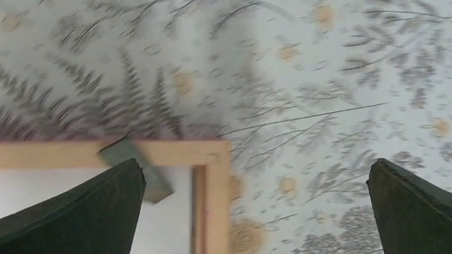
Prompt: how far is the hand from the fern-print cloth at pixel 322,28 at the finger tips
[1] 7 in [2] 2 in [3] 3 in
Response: 1

